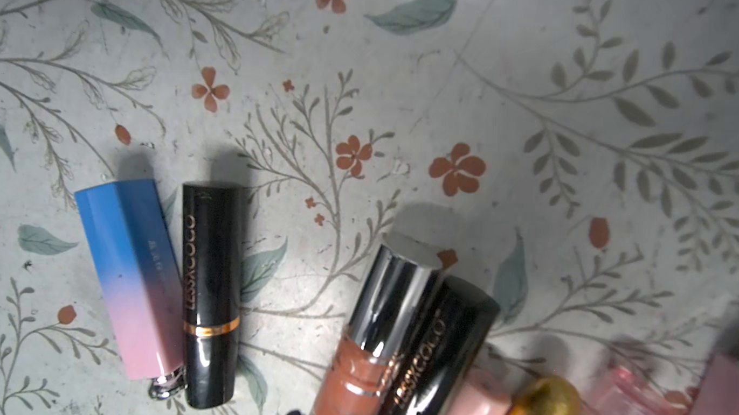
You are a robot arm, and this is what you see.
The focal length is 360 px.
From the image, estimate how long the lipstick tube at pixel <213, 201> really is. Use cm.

7.6 cm

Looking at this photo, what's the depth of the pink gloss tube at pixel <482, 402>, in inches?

4.6 in

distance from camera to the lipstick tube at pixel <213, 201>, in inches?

4.7 in

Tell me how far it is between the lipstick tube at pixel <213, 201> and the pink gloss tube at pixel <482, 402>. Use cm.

10.6 cm

